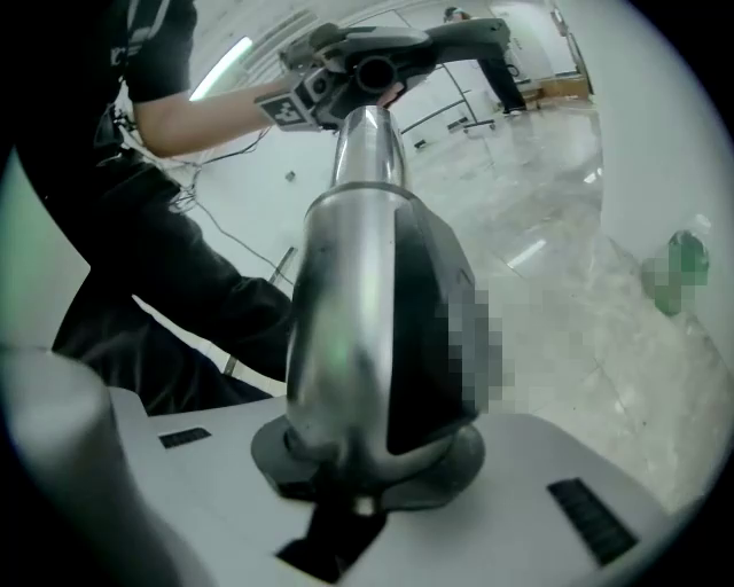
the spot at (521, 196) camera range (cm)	48.3
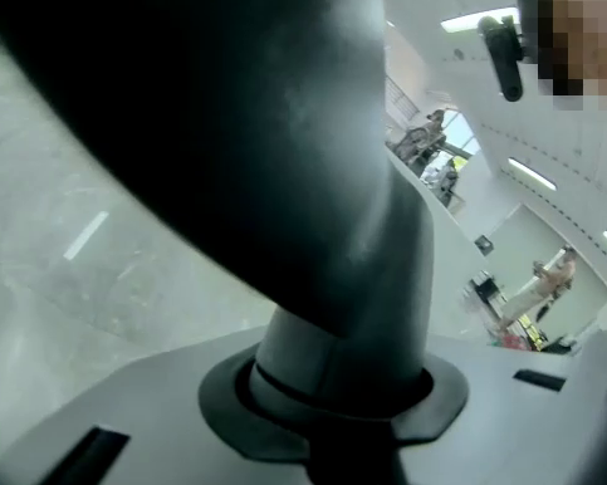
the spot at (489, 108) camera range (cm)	211.9
